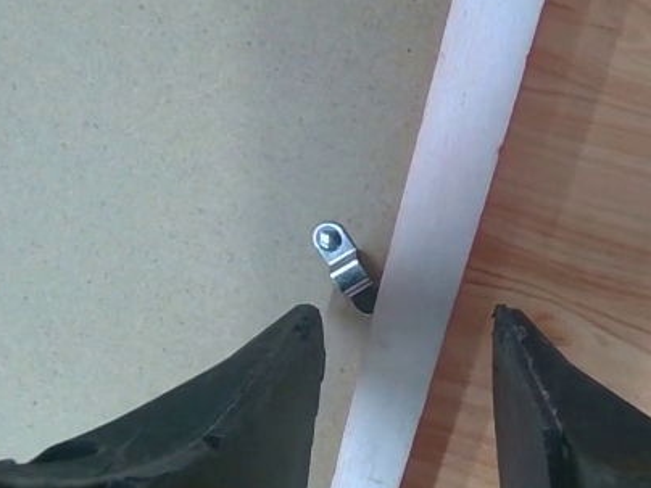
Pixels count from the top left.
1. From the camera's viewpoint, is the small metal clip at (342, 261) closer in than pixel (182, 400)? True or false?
false
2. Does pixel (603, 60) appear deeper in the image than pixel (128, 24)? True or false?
false
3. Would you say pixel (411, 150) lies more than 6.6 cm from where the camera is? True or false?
true
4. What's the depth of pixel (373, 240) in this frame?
about 15.5 cm
